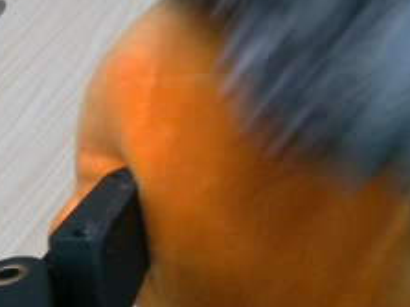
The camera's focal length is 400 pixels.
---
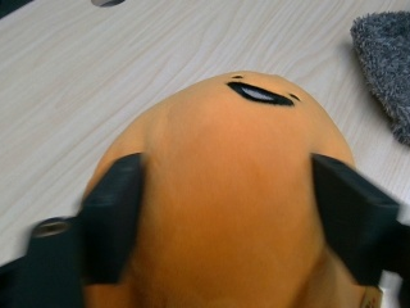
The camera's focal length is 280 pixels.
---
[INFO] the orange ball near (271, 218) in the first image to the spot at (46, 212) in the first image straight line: 18.4 centimeters.
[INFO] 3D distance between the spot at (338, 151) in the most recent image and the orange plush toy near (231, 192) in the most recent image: 5.5 centimeters.
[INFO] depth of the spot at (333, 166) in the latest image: 8.7 centimeters.
